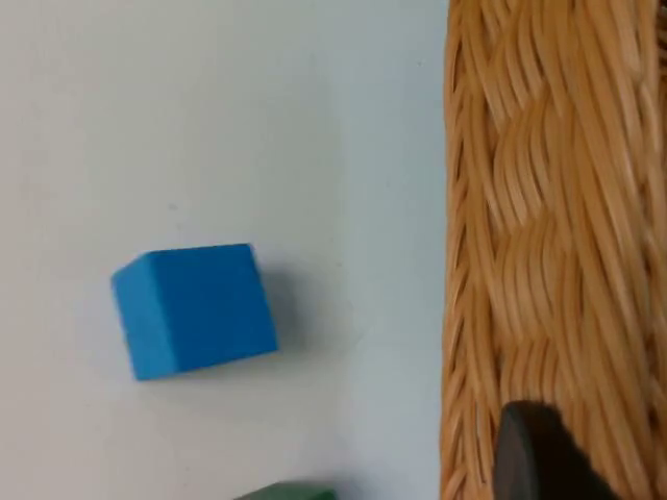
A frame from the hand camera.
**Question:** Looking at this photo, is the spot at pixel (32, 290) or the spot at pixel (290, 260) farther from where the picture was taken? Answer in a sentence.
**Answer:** Of the spot at pixel (32, 290) and the spot at pixel (290, 260), the more remote from the camera is the spot at pixel (290, 260).

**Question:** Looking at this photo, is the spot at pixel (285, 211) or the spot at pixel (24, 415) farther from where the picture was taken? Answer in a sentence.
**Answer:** Of the spot at pixel (285, 211) and the spot at pixel (24, 415), the more remote from the camera is the spot at pixel (285, 211).

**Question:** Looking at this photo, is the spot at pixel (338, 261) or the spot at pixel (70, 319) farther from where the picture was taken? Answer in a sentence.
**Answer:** Of the spot at pixel (338, 261) and the spot at pixel (70, 319), the more remote from the camera is the spot at pixel (338, 261).

